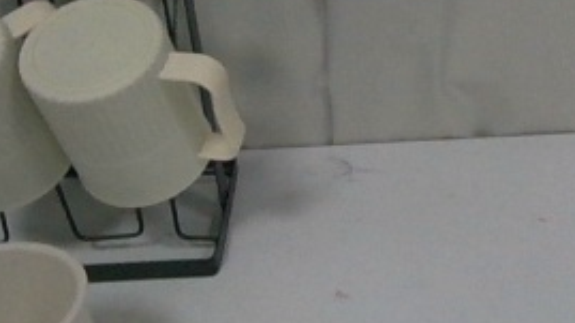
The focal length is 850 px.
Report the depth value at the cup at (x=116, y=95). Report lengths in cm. Around 41.9cm.
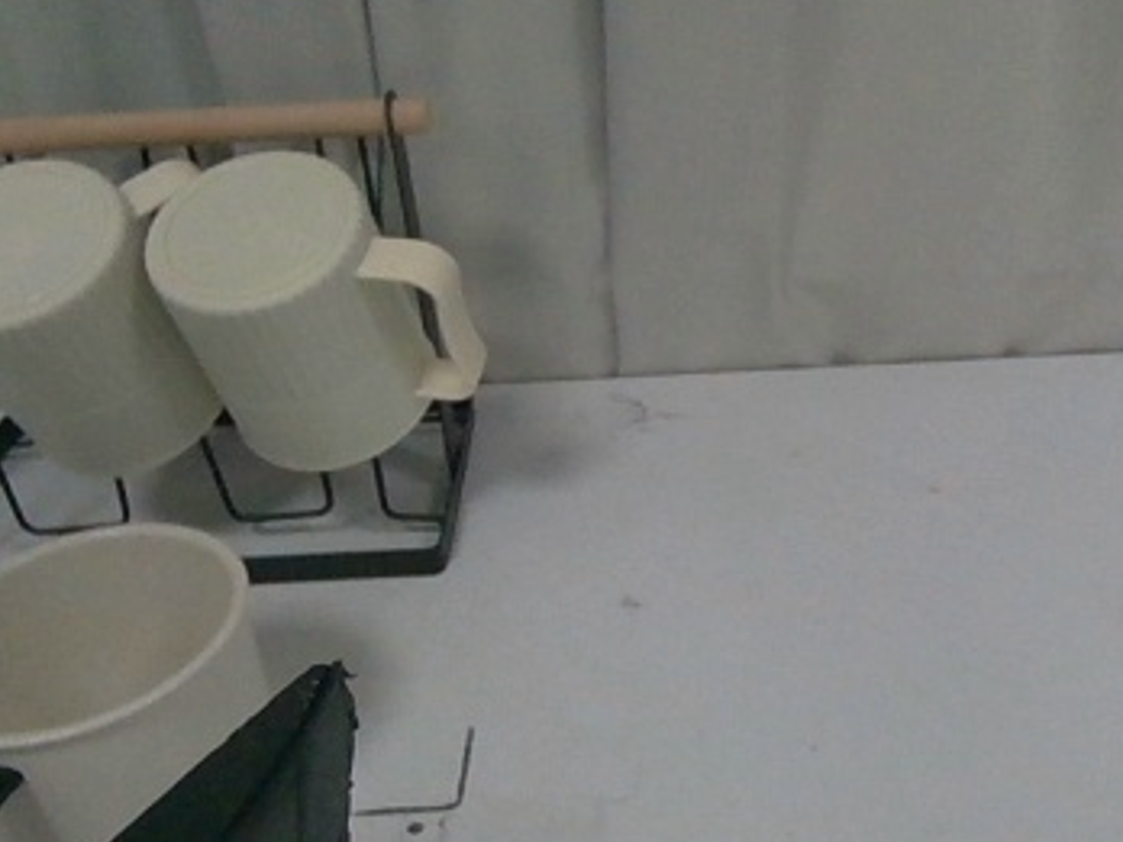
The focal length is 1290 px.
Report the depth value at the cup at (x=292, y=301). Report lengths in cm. Around 42.0cm.
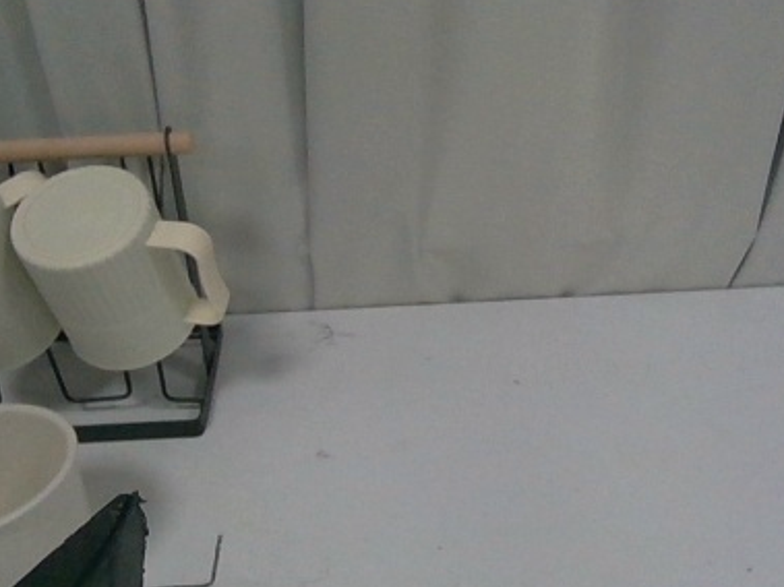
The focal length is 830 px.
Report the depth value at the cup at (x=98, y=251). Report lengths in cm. Around 42.0cm.
